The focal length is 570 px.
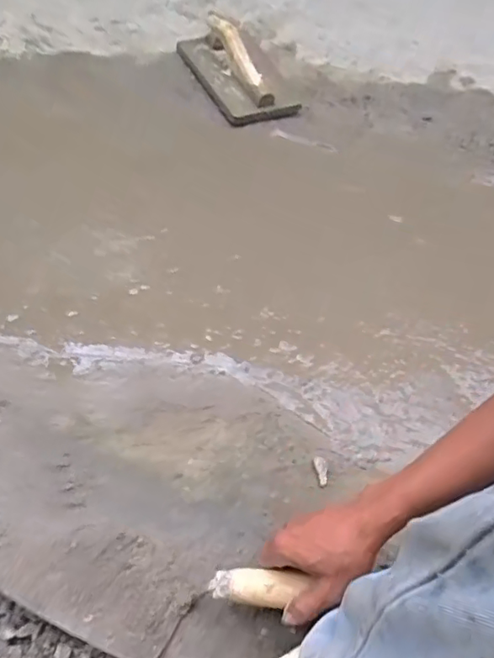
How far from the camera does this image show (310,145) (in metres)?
1.039

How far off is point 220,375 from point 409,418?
0.779 feet

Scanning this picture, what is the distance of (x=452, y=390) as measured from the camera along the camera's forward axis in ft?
2.309

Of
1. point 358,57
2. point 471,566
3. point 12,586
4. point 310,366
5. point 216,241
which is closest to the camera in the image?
point 471,566

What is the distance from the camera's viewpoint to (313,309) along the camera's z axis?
2.589 ft

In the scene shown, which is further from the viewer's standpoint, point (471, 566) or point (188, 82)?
point (188, 82)

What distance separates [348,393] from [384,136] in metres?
0.557

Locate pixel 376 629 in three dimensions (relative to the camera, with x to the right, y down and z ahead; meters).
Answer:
(0.065, 0.152, 0.281)

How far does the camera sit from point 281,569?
0.509m

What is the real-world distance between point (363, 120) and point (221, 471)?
2.443 feet

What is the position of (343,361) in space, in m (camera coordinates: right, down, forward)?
(0.125, 0.043, 0.733)

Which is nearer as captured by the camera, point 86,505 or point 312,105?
point 86,505

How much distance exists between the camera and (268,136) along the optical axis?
105.7 centimetres

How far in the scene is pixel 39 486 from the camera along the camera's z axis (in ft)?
2.035

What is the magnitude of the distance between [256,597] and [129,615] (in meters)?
0.124

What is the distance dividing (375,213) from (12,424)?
24.37 inches

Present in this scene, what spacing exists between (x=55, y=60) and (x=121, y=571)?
3.352 ft

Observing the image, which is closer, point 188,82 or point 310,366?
point 310,366

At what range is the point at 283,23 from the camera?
1.360 m

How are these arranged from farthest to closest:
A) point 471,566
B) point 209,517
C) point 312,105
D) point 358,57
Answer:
point 358,57 → point 312,105 → point 209,517 → point 471,566

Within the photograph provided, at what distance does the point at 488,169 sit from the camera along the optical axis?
988 millimetres

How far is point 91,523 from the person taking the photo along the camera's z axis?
1.963 ft

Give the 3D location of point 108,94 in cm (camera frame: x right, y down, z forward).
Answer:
(-26.5, -44.8, 110.4)
